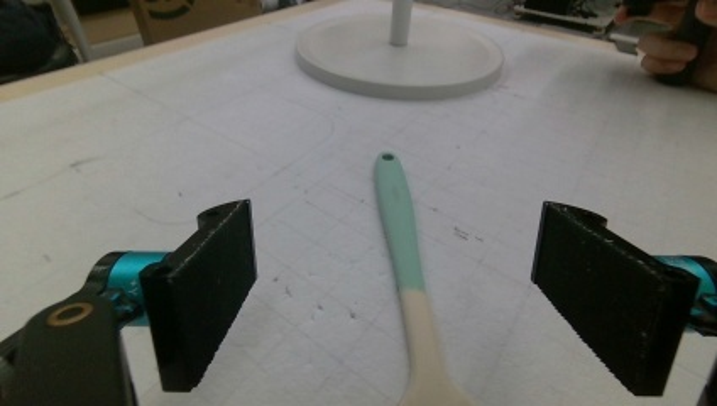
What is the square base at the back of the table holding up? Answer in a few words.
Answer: The base is round, not square; it holds a pole.
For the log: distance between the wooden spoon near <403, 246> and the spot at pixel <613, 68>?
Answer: 35.1cm.
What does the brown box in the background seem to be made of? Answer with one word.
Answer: Cardboard
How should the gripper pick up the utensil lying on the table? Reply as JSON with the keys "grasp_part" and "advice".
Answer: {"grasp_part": "handle", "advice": "Close the jaws on both sides of the handle and lift gently so it does not twist or slip."}
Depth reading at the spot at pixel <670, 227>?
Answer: 20.0cm.
